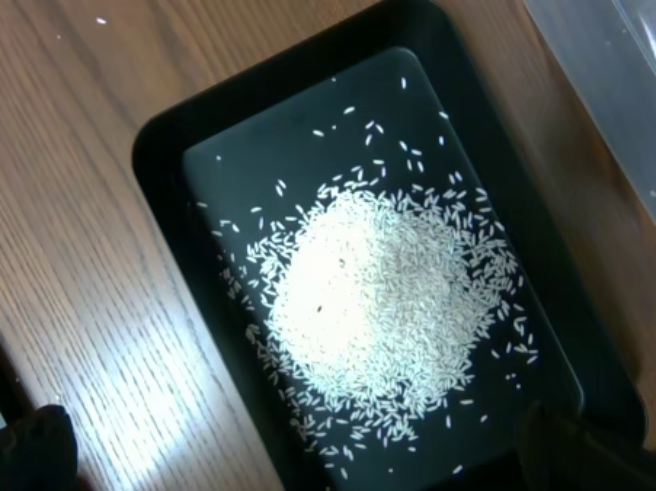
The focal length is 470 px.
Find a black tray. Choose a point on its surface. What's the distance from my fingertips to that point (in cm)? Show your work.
Where the fingertips would meet: pixel (288, 429), depth ≈ 9.5 cm
Black tray: pixel (229, 143), depth ≈ 28.7 cm
Ahead = object depth - fingertip depth = 28.7 - 9.5 = 19.2 cm
Right of the fingertips ≈ -3.8 cm
Down from the fingertips ≈ -10.6 cm
Straight-line distance = sqrt(ahead^2 + right^2 + down^2) = sqrt(19.2^2 + (-3.8)^2 + (-10.6)^2) = 22.3 cm
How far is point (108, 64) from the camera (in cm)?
29.5
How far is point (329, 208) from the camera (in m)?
0.283
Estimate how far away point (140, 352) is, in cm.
29.3
